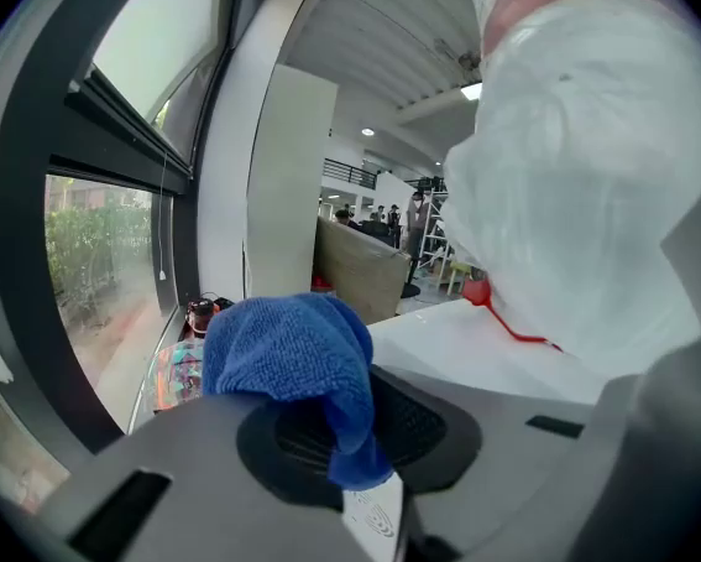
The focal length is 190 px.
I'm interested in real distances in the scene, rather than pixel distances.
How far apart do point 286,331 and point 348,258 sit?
100.1cm

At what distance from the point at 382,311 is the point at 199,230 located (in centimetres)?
104.1

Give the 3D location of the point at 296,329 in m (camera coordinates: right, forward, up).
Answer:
(-0.022, 0.073, -0.020)

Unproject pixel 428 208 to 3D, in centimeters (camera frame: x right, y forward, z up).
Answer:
(162.8, 356.9, 151.5)

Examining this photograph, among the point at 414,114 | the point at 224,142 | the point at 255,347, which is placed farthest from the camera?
the point at 414,114

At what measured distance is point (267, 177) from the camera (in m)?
0.857

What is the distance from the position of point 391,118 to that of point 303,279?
3006mm

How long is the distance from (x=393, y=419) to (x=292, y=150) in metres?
1.168

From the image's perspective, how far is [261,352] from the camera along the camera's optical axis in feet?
0.219

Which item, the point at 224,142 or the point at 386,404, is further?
the point at 224,142

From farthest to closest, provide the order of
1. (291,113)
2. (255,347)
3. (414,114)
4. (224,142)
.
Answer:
(414,114) > (291,113) > (224,142) > (255,347)

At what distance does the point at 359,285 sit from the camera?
107.2 centimetres

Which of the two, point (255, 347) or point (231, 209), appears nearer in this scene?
point (255, 347)

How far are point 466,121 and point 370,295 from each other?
3120 mm

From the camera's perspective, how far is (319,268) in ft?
4.501

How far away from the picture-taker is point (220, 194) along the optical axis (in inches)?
30.37

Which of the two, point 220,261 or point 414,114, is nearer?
point 220,261

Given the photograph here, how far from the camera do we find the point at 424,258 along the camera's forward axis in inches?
148.50

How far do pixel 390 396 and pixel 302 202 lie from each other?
1.096 m

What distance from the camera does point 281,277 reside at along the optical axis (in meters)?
1.062

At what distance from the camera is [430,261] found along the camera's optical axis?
3621 mm

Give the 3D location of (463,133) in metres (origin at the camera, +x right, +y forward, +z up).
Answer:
(1.857, 2.293, 2.451)

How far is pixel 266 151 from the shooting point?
807 millimetres
